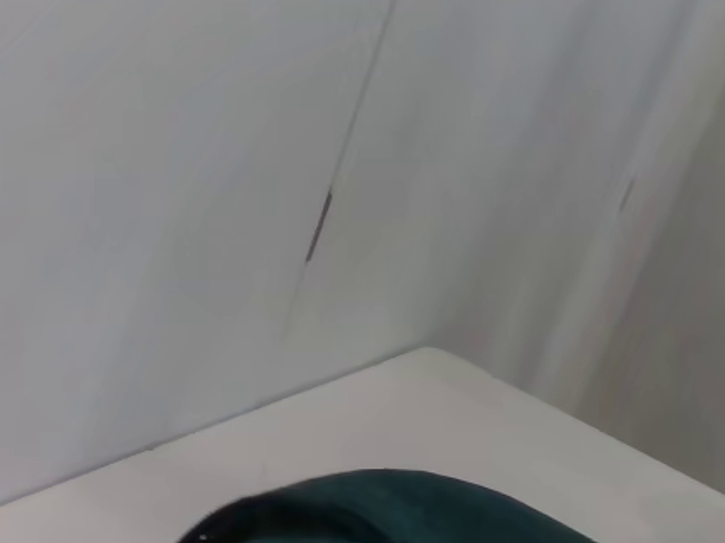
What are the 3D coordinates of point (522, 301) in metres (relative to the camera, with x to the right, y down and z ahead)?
(0.162, 0.031, 1.038)

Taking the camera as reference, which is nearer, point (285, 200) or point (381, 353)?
point (285, 200)

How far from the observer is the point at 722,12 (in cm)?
121.8

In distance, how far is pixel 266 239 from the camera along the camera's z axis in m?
0.545

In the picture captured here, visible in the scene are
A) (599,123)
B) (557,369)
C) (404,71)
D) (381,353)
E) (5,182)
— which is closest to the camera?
(5,182)

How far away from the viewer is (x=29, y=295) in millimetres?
408

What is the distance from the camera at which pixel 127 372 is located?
19.26 inches

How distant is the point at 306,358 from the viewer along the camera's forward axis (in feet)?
2.162

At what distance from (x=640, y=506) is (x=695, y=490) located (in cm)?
9.7

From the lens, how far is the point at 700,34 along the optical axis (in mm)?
1169

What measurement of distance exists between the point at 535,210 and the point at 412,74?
361 mm

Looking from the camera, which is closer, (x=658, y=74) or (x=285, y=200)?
(x=285, y=200)

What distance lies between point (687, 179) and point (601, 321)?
0.257 m

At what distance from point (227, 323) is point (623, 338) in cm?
114.1

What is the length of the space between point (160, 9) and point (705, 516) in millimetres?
557

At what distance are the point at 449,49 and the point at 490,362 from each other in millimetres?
482

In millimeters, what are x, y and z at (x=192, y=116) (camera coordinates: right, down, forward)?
(-73, -67, 445)

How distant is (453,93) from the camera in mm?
661

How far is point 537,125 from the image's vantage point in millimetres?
827

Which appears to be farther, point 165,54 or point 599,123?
point 599,123

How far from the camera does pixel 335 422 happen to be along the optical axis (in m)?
0.656

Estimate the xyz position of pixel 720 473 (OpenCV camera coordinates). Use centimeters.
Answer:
(53.9, 30.5, 153.9)

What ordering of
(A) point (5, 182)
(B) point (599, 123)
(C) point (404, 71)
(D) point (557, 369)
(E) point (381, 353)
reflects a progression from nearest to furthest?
(A) point (5, 182), (C) point (404, 71), (E) point (381, 353), (B) point (599, 123), (D) point (557, 369)
